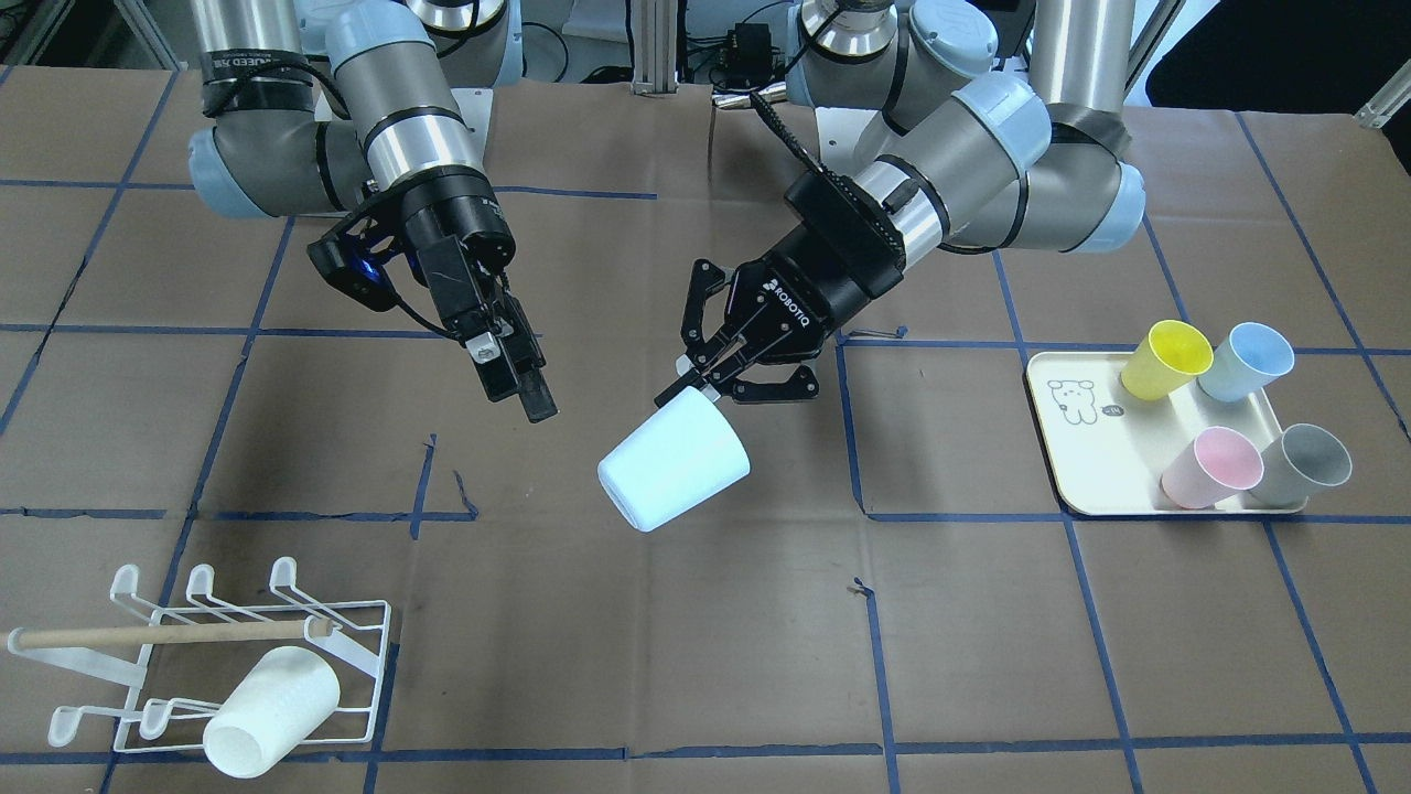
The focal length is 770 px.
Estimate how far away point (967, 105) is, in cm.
52.4
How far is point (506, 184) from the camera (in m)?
1.084
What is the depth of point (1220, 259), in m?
1.089
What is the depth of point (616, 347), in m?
0.957
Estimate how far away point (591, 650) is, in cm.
77.8
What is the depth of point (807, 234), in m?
0.520
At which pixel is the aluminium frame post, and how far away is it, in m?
(654, 22), 1.092 m
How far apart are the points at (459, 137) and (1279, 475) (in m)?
0.905
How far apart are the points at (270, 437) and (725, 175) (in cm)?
68.4
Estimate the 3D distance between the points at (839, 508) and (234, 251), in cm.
84.2
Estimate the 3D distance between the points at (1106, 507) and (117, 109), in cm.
146.1
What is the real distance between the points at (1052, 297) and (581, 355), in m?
0.634
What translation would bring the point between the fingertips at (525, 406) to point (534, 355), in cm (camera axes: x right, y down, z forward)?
-0.5, -3.8, 4.9
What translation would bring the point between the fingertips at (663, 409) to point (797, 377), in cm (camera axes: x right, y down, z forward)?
9.3, -2.2, -1.1
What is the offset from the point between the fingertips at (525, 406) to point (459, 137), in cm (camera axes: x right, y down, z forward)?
-5.2, -19.3, 1.8
